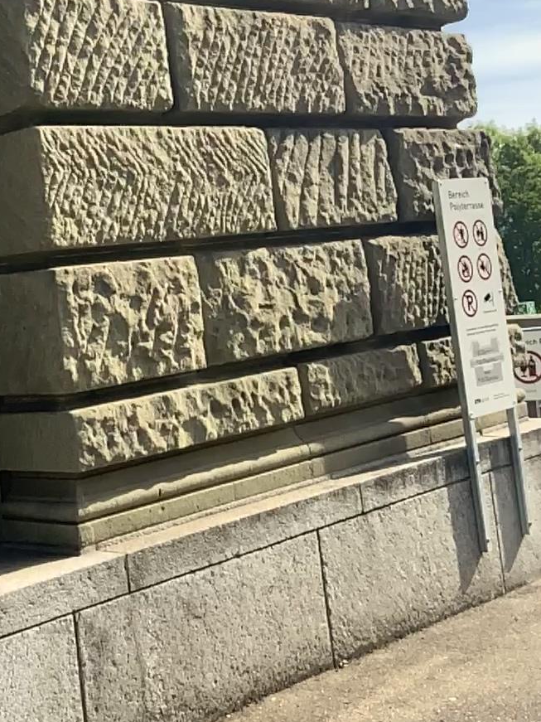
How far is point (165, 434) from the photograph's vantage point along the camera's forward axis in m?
4.99

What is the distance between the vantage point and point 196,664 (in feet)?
15.9

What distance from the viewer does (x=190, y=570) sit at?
4798 millimetres

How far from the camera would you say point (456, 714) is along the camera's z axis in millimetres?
4660
